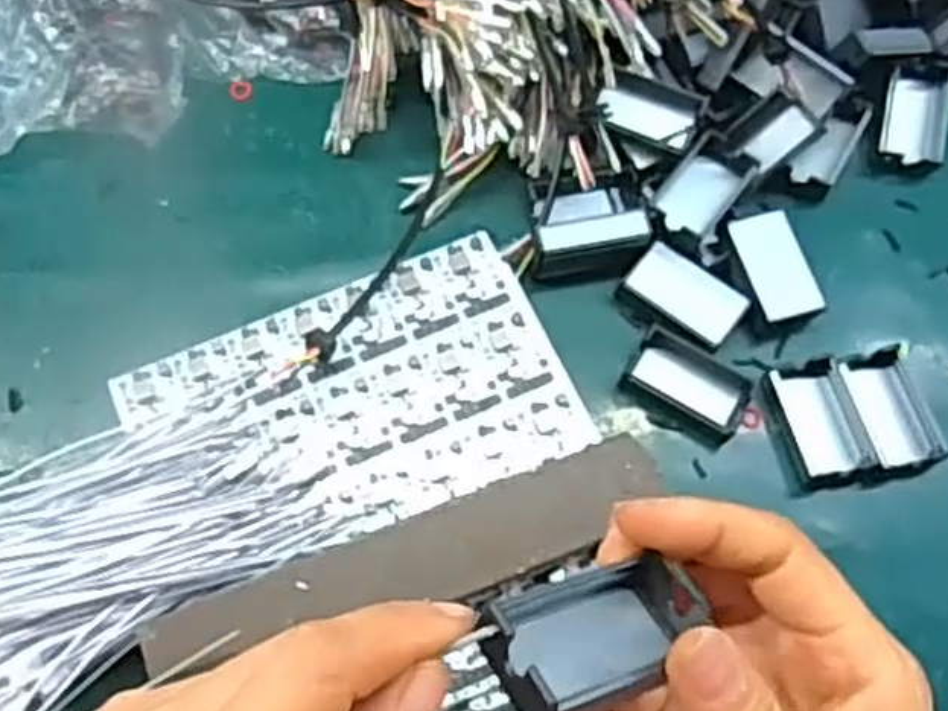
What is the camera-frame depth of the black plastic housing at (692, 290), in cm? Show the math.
Edges: (636, 263), (736, 329)
Real span parallel to the image plane ≈ 5.4 cm
Span in pixels = √((736 − 636)² + (329 − 263)²) = 120 px
Focal length ≈ 1030 px
Depth = focal length × real span / span in pixels = 1030 × 5.4 / 120 = 46.4 cm
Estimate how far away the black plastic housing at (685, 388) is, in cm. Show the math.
Edges: (630, 359), (742, 421)
Real span parallel to the image plane ≈ 5.7 cm
Span in pixels = √((742 − 630)² + (421 − 359)²) = 128 px
Depth = focal length × real span / span in pixels = 1030 × 5.7 / 128 = 45.9 cm
